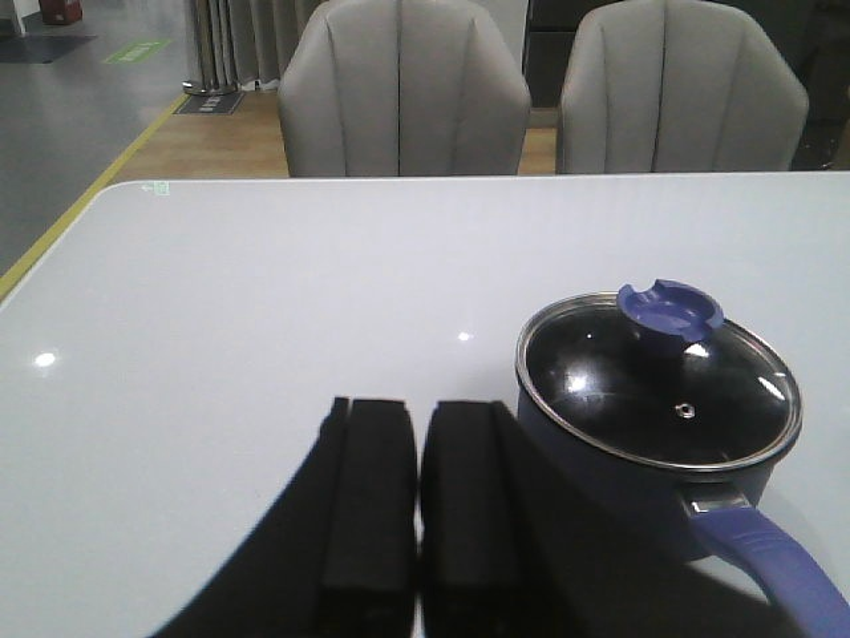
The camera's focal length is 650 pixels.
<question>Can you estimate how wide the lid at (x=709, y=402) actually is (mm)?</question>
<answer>168 mm</answer>
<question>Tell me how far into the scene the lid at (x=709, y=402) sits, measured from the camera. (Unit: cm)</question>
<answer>38.1 cm</answer>
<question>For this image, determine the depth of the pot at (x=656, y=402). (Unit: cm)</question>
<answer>37.9 cm</answer>
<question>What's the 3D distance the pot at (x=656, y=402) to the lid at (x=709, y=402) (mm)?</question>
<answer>31 mm</answer>
